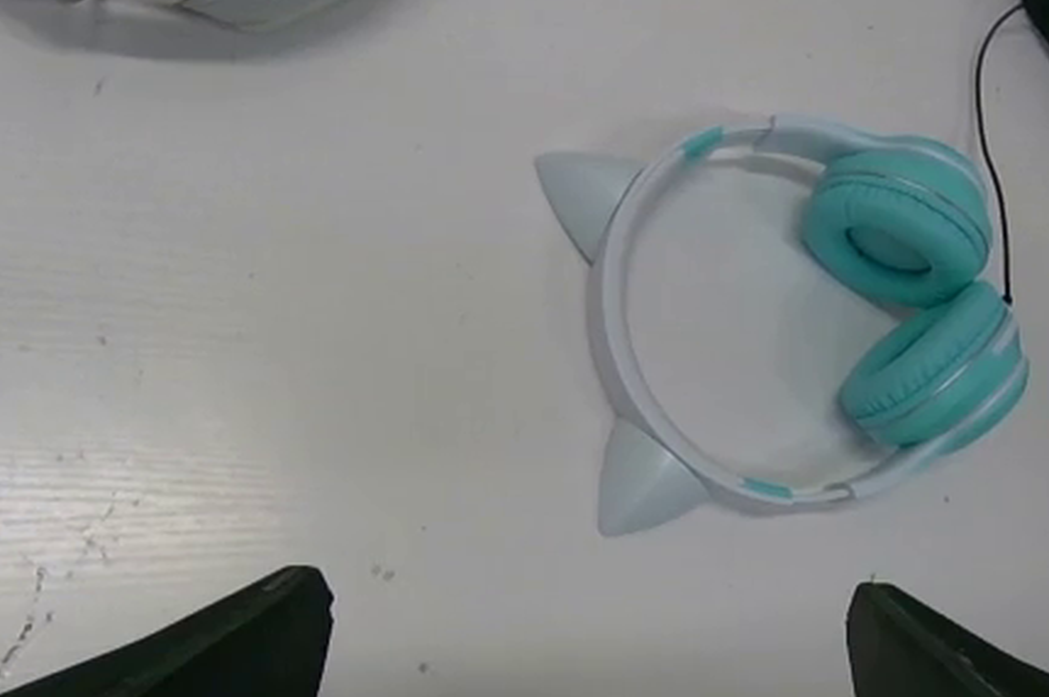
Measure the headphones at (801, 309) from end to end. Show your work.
True size ≈ 18.0 cm
Endpoints: (593, 346), (978, 279)
Size in the image = √((978 - 593)² + (346 - 279)²) = 391 px
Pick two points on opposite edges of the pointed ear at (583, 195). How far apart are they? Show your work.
True size ≈ 3.8 cm
Endpoints: (538, 170), (613, 211)
Size in the image = √((613 - 538)² + (211 - 170)²) = 85 px
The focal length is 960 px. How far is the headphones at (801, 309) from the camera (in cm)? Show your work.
Depth = focal length · true size / size in the image = 960 · 18.0 / 391 = 44.2 cm
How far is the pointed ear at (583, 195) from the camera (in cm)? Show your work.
Depth = focal length · true size / size in the image = 960 · 3.8 / 85 = 42.9 cm
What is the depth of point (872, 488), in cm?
43.3
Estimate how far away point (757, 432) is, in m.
0.451
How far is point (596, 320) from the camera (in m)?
0.421
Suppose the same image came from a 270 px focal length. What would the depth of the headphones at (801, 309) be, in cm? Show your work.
Depth = focal length · true size / size in the image = 270 · 18.0 / 391 = 12.4 cm
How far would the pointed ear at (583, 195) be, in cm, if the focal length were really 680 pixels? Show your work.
Depth = focal length · true size / size in the image = 680 · 3.8 / 85 = 30.4 cm
